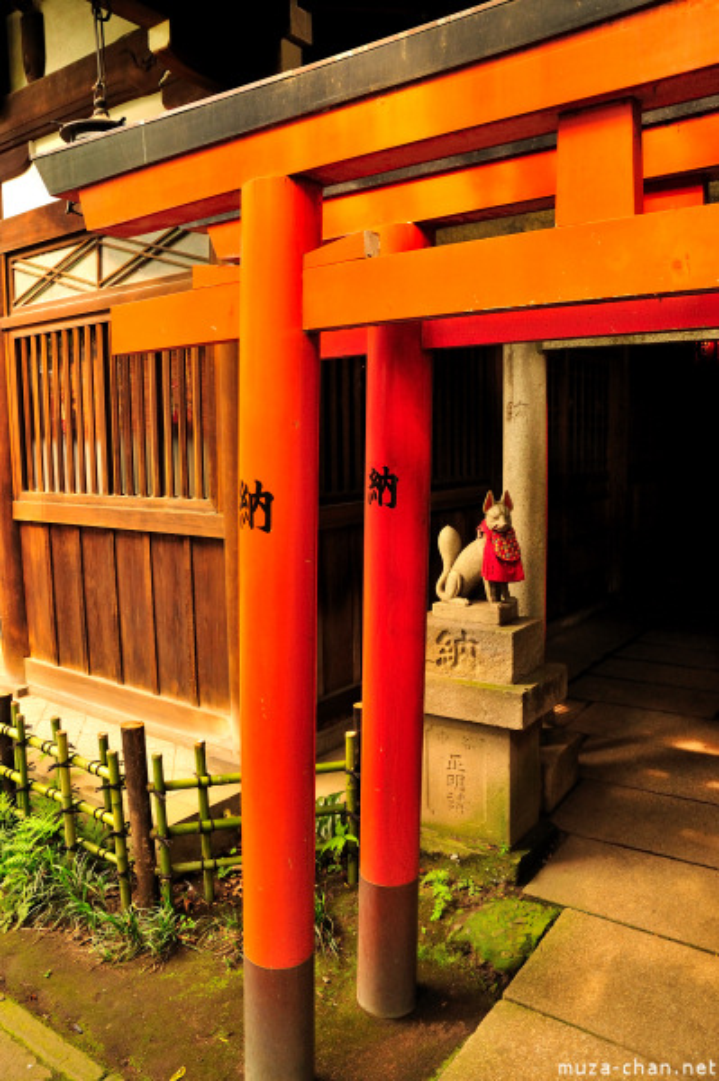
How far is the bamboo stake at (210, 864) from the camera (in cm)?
418.8
